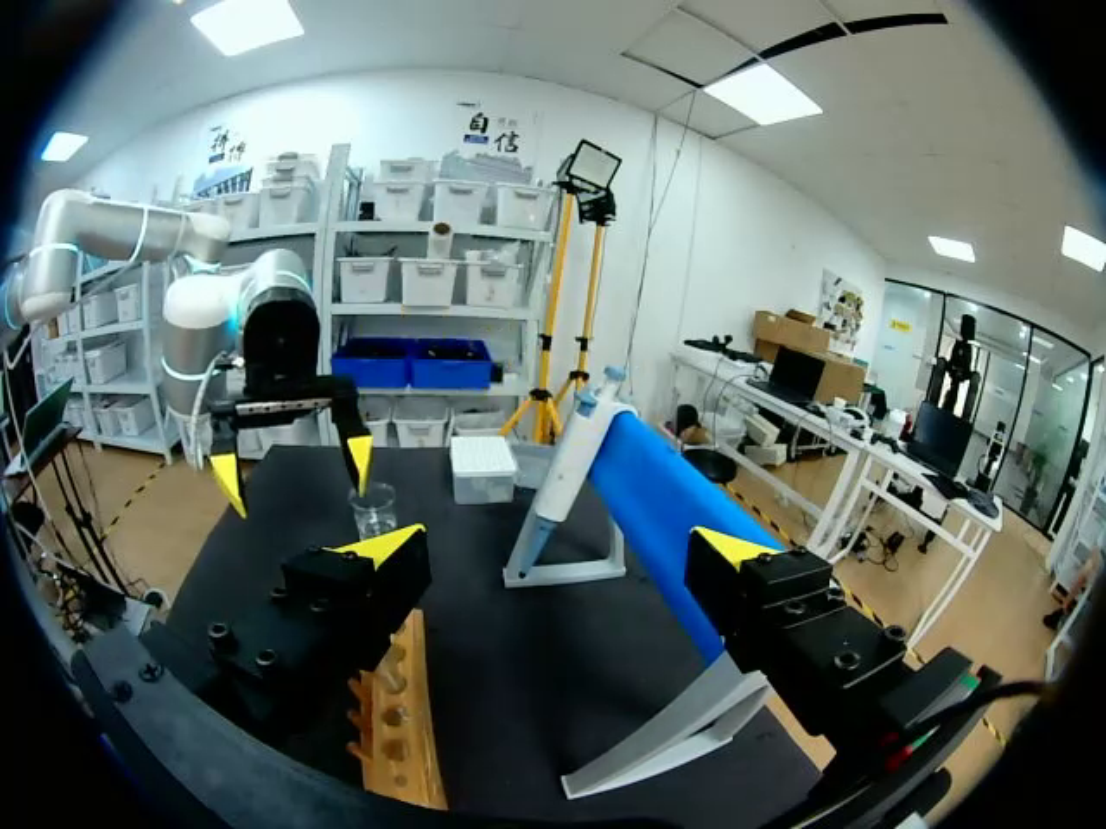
gripper aperture needed for the white box @ (481, 461)?
(a) 0.10 m
(b) 0.23 m
(c) 0.15 m
(d) 0.07 m
(a)

What's the z-distance of the white box @ (481, 461) from the camera?
(a) 0.29 m
(b) 0.15 m
(c) 0.60 m
(c)

